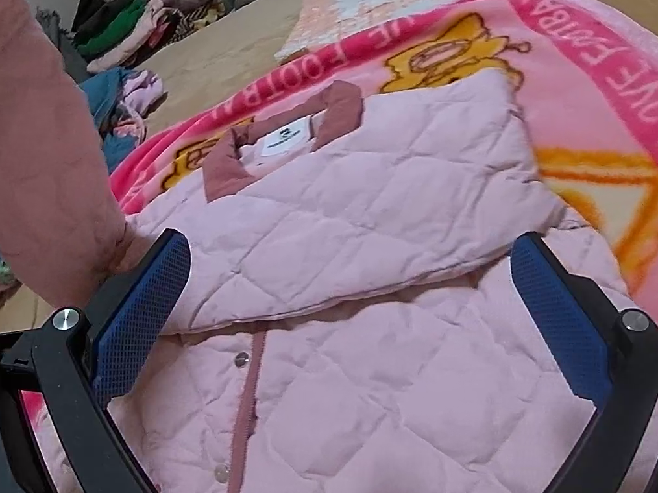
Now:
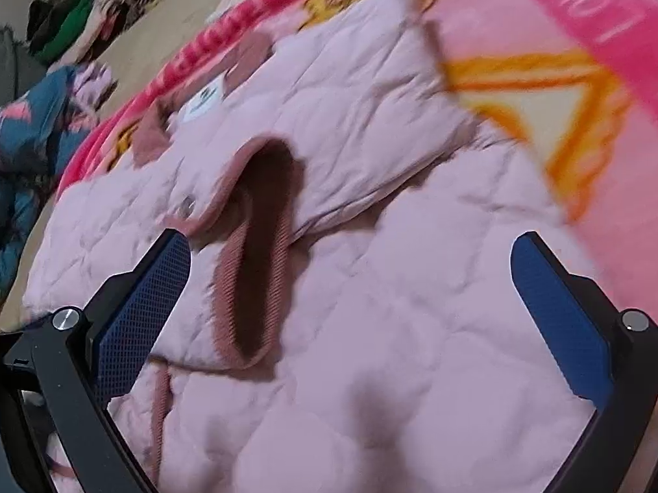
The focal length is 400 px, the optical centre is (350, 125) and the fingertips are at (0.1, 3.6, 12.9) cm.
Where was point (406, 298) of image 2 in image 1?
[506, 344]
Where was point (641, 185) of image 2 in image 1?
out of view
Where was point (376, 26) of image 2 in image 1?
[485, 111]
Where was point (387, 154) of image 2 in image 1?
[497, 227]
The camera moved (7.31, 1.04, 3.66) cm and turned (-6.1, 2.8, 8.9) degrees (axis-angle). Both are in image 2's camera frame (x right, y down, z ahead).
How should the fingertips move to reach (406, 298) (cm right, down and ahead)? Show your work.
Same point in image 1: (506, 344)
Lens distortion: too large to triangulate
Depth by eye ≈ 17.7 cm
Right of the camera ≈ 2.7 cm
Down from the camera ≈ 8.3 cm
Offset = (right, down, depth) - fingertips = (2.7, 8.3, 17.7) - (0.1, 3.6, 12.9) = (2.6, 4.7, 4.8) cm
Between the fingers? no
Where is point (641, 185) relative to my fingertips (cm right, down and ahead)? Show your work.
Same point in image 1: out of view, so can't triangulate
Depth by eye ≈ 16.4 cm
Right of the camera ≈ 15.0 cm
Down from the camera ≈ 3.1 cm
Offset = (right, down, depth) - fingertips = (15.0, 3.1, 16.4) - (0.1, 3.6, 12.9) = (14.9, -0.5, 3.5) cm
Between the fingers? no
